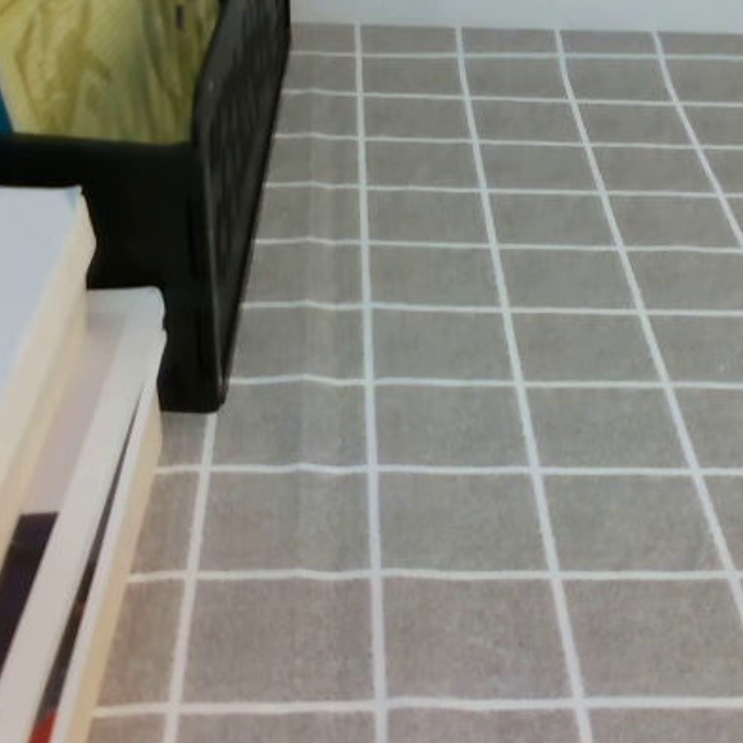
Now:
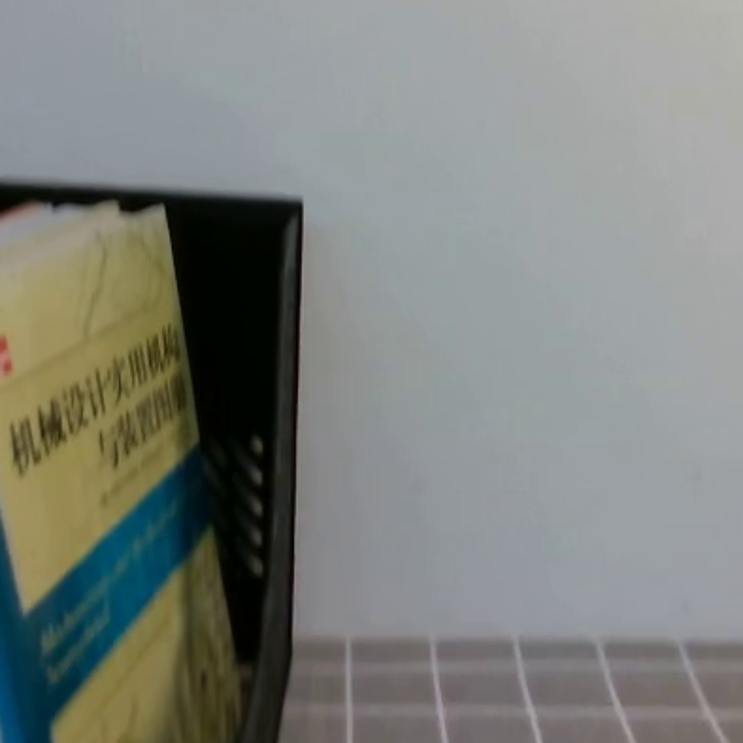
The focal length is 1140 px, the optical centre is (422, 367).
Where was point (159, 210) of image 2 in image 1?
out of view
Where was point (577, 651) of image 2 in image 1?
[630, 46]
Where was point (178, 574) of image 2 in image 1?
out of view
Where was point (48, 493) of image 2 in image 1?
out of view
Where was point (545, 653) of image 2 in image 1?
[592, 47]
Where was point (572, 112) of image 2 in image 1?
out of view
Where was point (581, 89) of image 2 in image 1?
out of view
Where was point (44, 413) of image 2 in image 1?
out of view
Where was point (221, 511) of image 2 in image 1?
out of view
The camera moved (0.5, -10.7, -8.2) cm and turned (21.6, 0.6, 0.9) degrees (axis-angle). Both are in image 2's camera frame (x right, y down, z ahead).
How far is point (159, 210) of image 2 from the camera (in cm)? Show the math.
Same point in image 1: out of view, so can't triangulate
Estimated depth: about 51.0 cm
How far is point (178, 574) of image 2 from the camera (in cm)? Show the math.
Same point in image 1: out of view, so can't triangulate
Estimated depth: about 50.8 cm
